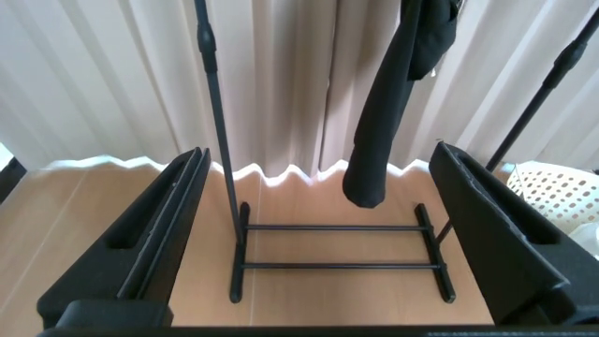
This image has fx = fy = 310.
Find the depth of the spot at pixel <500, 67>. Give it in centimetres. 116.2 cm.
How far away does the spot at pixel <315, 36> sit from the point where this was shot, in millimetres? 1015 mm.
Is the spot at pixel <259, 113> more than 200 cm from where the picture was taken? No.
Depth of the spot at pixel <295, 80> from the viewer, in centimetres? 116.2 cm.
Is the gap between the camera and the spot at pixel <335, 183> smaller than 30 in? No.
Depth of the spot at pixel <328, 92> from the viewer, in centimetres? 118.9 cm.
